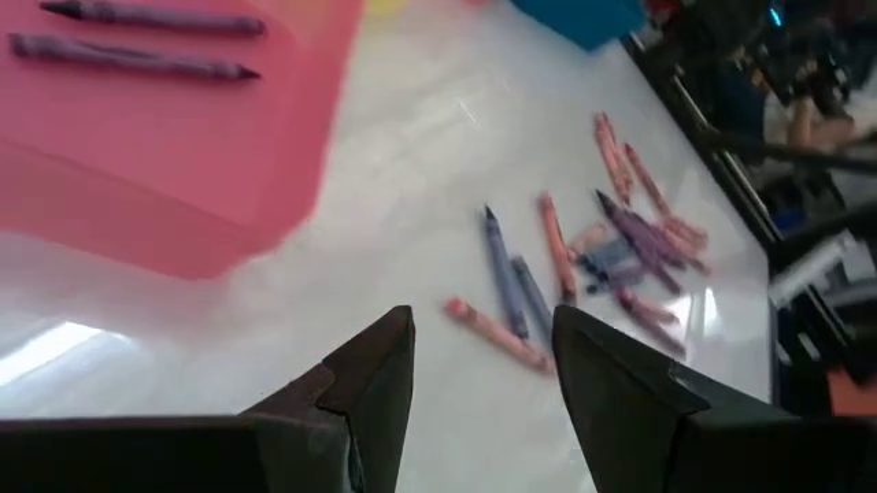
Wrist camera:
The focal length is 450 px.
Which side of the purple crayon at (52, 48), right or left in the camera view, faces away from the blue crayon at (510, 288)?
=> Left.
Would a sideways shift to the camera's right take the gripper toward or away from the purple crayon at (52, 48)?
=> Away from.
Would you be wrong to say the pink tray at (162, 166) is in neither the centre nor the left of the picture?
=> Yes.
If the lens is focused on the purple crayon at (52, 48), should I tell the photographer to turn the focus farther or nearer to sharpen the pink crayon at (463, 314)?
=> Farther.
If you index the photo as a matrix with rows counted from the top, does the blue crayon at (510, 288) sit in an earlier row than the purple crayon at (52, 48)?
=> No.
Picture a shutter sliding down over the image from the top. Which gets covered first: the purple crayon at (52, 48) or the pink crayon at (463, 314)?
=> The purple crayon.
